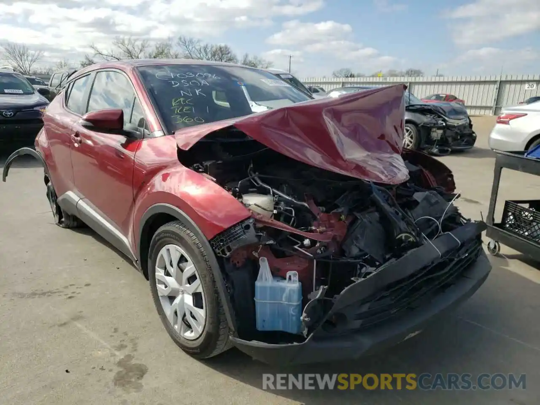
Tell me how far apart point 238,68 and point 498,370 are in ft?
10.3

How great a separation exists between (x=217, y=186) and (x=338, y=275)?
2.68 feet

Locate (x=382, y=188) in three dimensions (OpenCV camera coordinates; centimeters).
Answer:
(73, -9, 273)

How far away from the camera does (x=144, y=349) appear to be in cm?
267

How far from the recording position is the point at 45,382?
7.81ft

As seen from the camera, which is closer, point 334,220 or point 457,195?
point 334,220

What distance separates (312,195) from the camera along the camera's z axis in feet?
8.45

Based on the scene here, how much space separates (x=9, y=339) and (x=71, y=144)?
5.72 feet

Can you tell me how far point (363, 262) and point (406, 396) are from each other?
31.5 inches

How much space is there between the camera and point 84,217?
149 inches

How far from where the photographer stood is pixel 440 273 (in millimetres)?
2352

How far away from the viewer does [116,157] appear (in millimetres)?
3049

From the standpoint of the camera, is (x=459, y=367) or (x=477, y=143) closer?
(x=459, y=367)

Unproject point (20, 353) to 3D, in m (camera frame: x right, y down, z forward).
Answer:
(-1.57, 0.95, 2.63)

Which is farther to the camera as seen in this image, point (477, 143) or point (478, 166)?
point (477, 143)

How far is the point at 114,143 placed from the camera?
3.10m

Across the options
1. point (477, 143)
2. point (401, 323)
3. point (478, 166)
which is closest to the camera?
point (401, 323)

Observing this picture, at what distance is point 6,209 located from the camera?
5613 mm

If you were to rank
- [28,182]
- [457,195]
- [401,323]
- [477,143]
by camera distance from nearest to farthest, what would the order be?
[401,323]
[457,195]
[28,182]
[477,143]

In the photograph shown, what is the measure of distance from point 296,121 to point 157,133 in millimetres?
986

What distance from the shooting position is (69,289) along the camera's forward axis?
346cm

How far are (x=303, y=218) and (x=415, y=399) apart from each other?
117cm

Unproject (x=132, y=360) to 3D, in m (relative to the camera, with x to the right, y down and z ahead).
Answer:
(-0.85, 0.97, 2.57)
